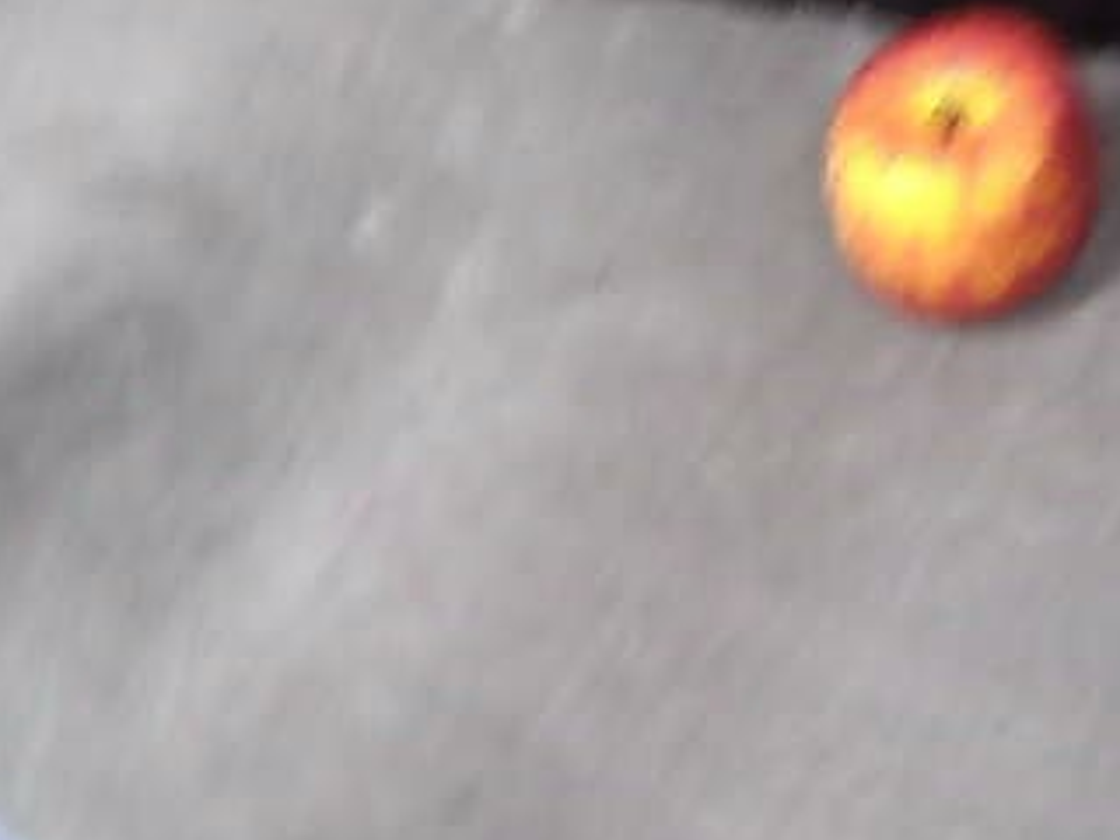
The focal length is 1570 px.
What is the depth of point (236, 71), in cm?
62.6
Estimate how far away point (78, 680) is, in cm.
50.9
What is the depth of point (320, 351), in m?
0.54
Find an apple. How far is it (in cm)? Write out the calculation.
Location: (964, 159)
Opposite edges: (924, 24), (996, 313)
Apparent size = √((996 - 924)² + (313 - 24)²) = 298 px
Real size ≈ 7.5 cm
Depth = focal length × real size / apparent size = 1570 × 7.5 / 298 = 39.5 cm
